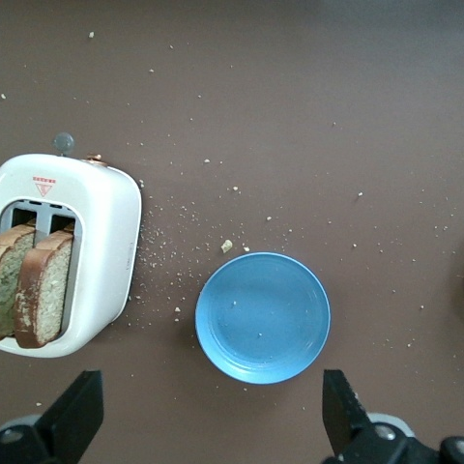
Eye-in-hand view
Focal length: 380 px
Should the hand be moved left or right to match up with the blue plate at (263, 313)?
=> right
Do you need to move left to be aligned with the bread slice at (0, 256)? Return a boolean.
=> true
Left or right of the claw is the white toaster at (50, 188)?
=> left
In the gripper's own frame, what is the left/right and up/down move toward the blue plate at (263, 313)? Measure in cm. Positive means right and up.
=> (4.9, -8.9)
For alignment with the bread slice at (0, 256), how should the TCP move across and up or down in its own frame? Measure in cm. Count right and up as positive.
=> (-20.5, 2.8)
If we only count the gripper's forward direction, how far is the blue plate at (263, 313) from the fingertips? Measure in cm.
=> 39.4
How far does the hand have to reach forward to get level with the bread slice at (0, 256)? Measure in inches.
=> 6.9
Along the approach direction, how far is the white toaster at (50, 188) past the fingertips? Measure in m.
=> 0.233
